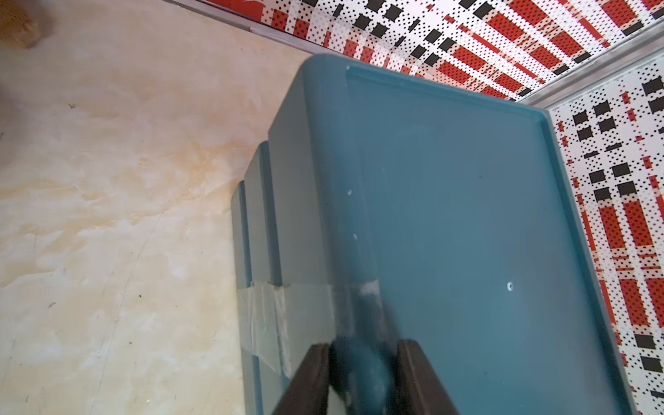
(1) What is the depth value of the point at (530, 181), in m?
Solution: Depth: 0.17m.
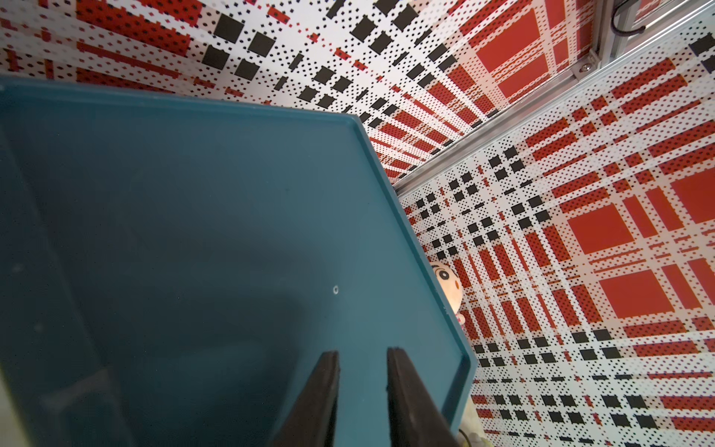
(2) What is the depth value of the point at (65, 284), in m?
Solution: Depth: 0.06m.
